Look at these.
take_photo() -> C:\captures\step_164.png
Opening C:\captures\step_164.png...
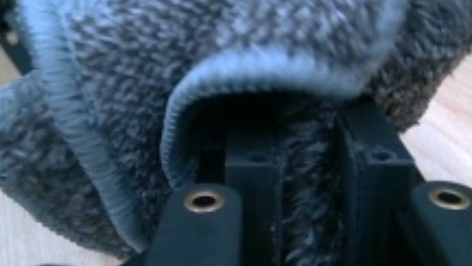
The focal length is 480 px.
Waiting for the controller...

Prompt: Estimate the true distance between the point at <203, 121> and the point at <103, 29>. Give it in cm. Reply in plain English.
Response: Estimated: 2.3 cm.

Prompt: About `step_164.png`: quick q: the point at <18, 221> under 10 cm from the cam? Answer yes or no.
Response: No.

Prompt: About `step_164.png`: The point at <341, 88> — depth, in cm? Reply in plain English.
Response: Looks like 7.6 cm.

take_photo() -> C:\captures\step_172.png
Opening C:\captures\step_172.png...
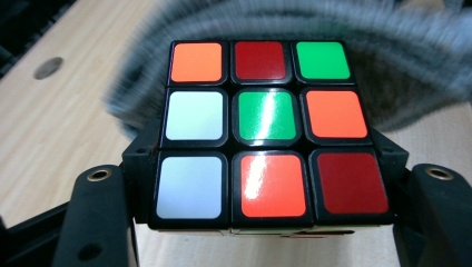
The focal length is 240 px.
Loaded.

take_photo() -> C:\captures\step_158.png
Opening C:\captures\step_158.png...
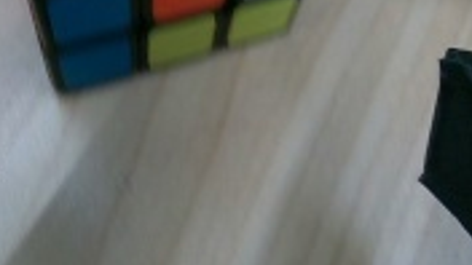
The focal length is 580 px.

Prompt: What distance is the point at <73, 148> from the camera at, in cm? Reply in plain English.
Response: Roughly 12.3 cm.

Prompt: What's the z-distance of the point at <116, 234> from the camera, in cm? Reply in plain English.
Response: Somewhere near 11.7 cm.

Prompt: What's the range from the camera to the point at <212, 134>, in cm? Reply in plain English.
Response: It's about 12.9 cm away.

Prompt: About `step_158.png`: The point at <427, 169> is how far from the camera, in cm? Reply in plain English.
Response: Estimated at 10.4 cm.

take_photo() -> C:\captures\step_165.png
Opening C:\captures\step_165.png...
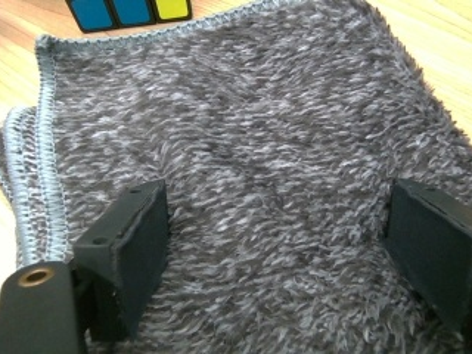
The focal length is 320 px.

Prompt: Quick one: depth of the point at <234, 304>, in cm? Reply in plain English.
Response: The camera is 8.2 cm from the point at <234, 304>.

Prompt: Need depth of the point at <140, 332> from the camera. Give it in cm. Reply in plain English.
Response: It's about 8.0 cm away.

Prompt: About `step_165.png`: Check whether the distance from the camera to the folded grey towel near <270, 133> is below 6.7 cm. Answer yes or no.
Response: No.

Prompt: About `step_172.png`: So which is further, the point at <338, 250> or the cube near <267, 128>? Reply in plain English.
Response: The farther one is the point at <338, 250>.

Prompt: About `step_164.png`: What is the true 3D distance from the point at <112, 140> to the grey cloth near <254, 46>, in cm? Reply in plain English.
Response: I get 2.9 cm.

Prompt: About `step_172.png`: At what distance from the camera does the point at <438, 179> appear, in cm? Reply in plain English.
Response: Roughly 6.4 cm.

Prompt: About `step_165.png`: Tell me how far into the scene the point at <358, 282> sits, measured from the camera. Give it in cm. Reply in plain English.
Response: Its depth is about 8.4 cm.

